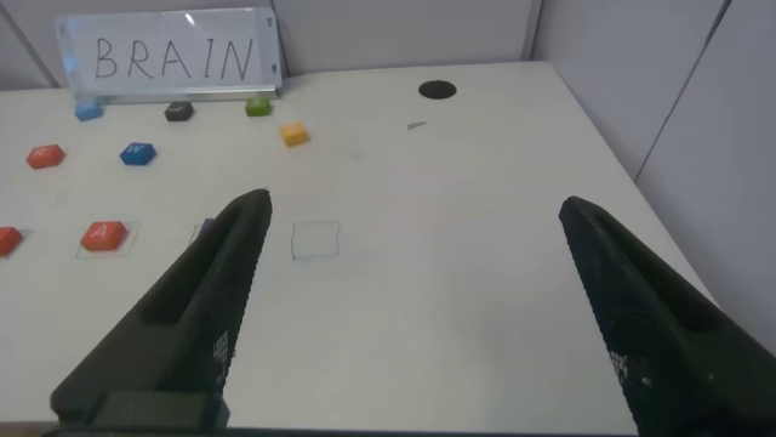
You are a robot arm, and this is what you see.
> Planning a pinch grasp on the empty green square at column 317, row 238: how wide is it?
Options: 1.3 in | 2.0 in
2.0 in
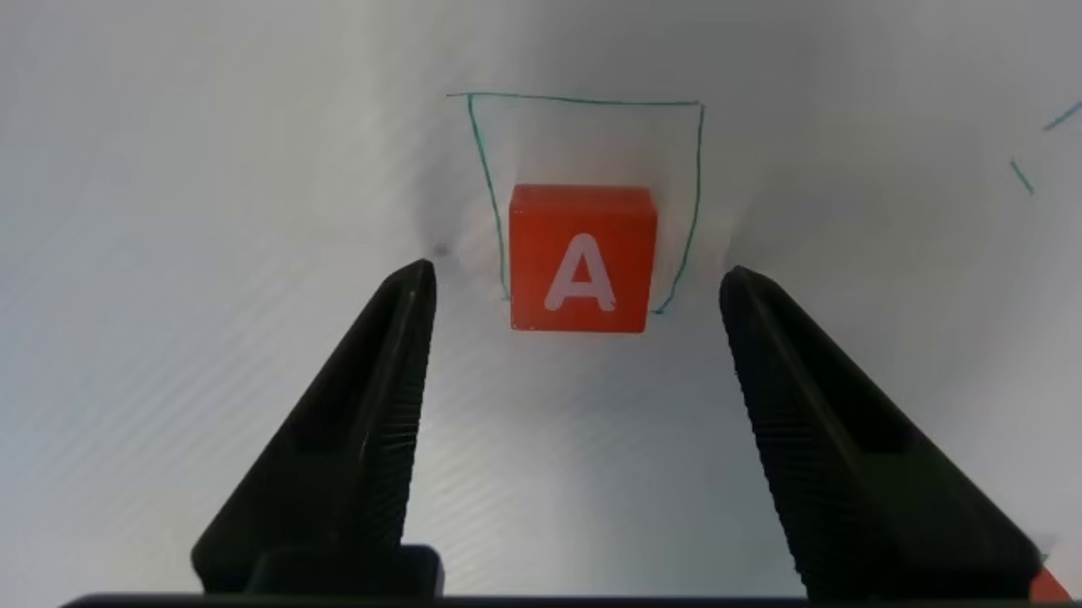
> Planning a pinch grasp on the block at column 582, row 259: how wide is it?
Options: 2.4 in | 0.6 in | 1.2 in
1.2 in
